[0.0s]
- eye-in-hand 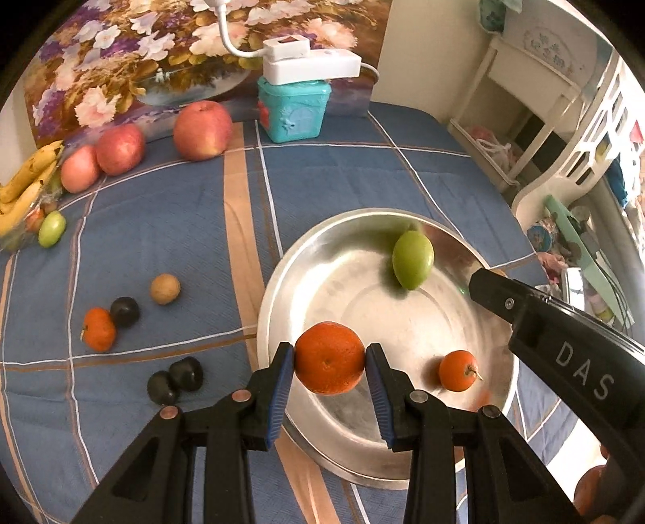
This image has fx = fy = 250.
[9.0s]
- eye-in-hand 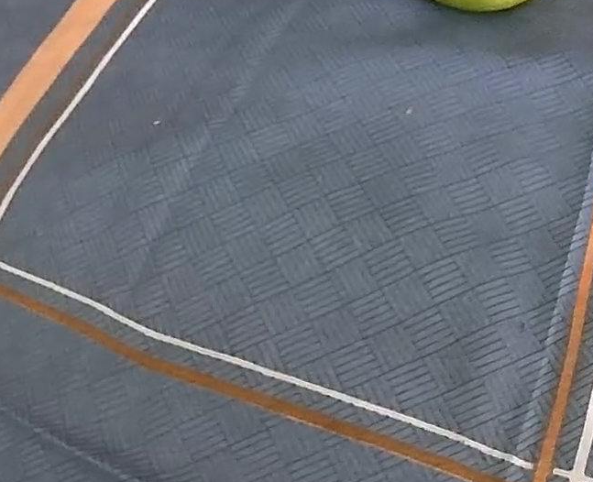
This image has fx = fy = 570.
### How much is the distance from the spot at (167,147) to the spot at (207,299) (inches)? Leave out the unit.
2.3

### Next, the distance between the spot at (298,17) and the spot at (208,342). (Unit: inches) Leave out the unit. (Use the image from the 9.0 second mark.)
4.9

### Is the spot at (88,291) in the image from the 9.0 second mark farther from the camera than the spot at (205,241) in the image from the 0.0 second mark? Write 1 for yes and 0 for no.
0

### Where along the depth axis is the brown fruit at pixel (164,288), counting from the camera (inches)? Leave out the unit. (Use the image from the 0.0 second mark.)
6.4

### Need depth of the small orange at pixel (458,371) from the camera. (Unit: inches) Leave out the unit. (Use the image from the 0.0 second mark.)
6.6

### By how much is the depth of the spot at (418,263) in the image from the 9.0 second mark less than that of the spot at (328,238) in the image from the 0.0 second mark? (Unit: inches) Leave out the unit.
1.8

